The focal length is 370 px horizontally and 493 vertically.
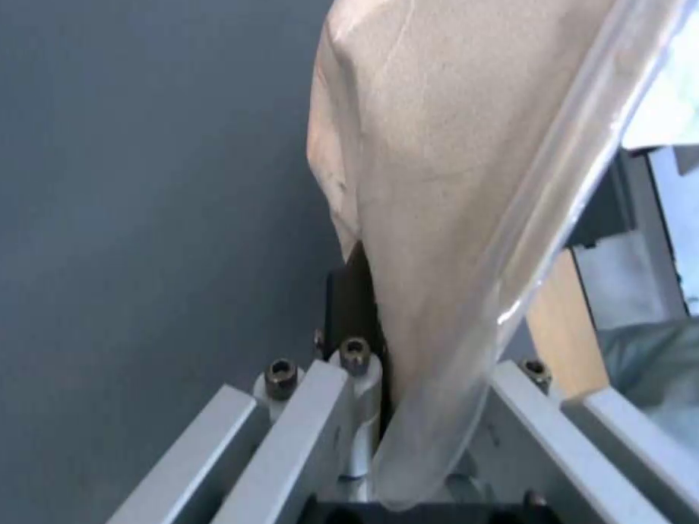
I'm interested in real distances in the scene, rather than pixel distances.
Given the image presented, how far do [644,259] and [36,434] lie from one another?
283.6 cm

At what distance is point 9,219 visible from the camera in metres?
0.10

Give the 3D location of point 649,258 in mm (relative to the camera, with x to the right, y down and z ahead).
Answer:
(1787, -15, 2195)

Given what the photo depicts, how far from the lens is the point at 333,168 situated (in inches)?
5.28

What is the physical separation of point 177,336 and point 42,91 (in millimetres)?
67

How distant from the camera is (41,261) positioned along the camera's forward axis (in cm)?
10.0

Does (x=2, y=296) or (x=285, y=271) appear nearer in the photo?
(x=2, y=296)

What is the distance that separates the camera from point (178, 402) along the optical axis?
0.393 feet

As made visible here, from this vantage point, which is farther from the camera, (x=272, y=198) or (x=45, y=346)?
(x=272, y=198)

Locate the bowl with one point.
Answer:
[452, 177]

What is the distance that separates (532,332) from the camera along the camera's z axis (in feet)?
1.17

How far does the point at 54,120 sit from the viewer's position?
4.24 inches

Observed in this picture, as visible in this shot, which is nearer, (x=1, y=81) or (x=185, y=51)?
(x=1, y=81)

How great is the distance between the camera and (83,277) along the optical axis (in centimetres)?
10.7

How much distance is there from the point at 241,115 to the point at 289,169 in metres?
0.03

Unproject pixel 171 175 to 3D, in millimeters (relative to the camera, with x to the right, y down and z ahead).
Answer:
(-63, -23, 130)

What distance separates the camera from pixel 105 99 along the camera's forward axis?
119 millimetres

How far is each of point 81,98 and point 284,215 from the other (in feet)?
0.26
